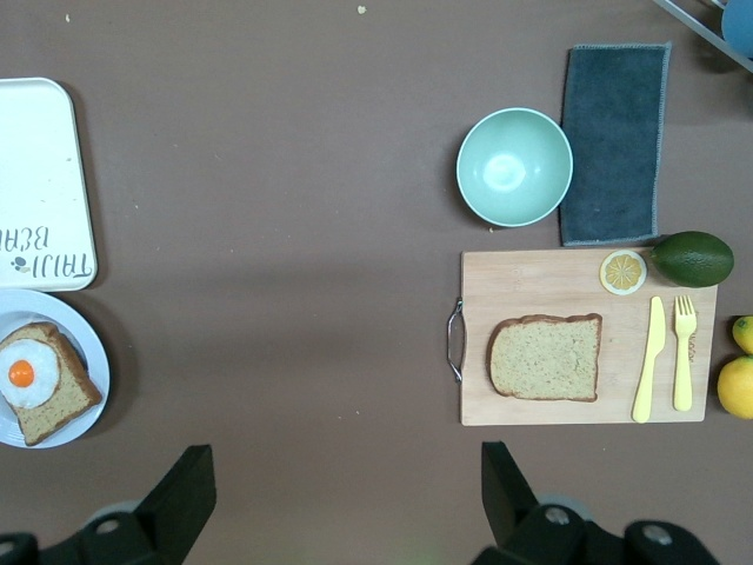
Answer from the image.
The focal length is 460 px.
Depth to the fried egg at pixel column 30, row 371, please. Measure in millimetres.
580 mm
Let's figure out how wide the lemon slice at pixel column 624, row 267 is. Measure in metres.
0.059 m
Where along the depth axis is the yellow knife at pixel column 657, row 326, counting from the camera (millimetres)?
590 mm
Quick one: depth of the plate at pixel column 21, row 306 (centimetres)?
58.1 cm
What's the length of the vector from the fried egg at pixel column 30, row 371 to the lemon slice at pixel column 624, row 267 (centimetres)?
77.3 cm
